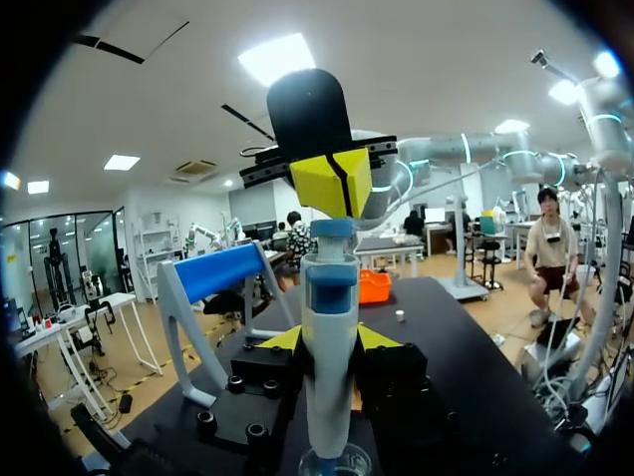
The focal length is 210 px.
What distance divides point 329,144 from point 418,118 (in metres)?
3.657

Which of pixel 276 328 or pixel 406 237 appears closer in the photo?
pixel 276 328

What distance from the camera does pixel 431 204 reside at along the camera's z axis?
496.8cm

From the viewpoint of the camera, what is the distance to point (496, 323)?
132.3cm

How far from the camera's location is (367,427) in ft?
0.686

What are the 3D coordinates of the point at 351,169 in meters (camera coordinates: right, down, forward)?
(0.016, -0.032, 0.094)

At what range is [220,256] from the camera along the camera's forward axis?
0.368m

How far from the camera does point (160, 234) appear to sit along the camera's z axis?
387.4 cm

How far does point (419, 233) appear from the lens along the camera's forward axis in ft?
14.371

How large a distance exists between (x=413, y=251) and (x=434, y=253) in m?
3.562

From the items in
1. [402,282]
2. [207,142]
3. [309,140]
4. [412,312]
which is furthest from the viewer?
[207,142]

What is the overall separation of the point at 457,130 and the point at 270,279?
4379 millimetres

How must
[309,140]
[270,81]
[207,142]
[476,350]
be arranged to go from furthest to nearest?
[207,142] → [270,81] → [476,350] → [309,140]

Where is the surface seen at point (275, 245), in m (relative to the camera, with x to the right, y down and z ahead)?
(-0.963, 0.183, 4.874)

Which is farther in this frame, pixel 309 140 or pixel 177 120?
pixel 177 120

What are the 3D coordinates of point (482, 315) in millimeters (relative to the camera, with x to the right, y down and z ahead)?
(1667, 768, 1542)

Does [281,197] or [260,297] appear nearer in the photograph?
[260,297]

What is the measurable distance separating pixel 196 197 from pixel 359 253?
502.7 cm

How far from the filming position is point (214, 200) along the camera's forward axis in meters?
5.873

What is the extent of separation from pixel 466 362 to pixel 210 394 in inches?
20.14

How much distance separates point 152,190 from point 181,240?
1481 millimetres

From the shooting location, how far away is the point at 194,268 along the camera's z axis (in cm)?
29.7

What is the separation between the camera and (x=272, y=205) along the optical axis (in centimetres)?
570.3
